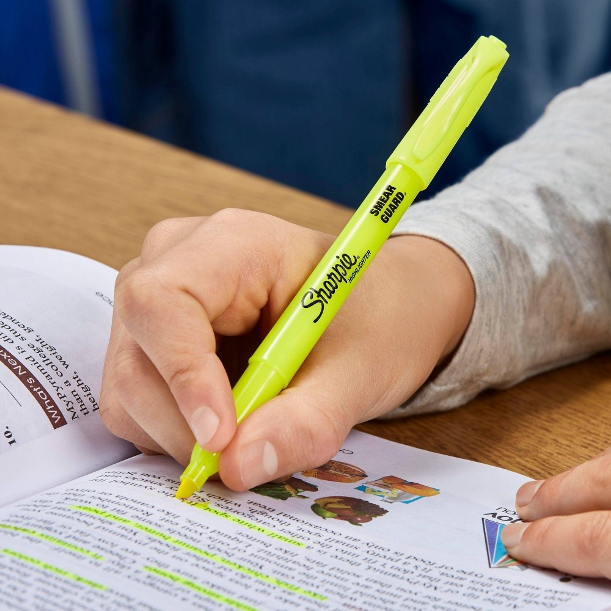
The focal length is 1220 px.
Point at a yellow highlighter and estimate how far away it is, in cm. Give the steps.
Pixel: (359, 241)
Opposite edges: (179, 498), (498, 40)
Size in pixels = sqrt((498 - 179)^2 + (498 - 40)^2) = 558 px
True size ≈ 14.1 cm
Depth = focal length * true size / size in pixels = 1220 * 14.1 / 558 = 30.8 cm
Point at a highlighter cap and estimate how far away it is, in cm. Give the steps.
Pixel: (451, 109)
Opposite edges: (410, 168), (498, 40)
Size in pixels = sqrt((498 - 410)^2 + (168 - 40)^2) = 155 px
True size ≈ 4.0 cm
Depth = focal length * true size / size in pixels = 1220 * 4.0 / 155 = 31.5 cm
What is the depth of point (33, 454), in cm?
30.9
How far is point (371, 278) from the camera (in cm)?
32.9
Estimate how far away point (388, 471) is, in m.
0.317
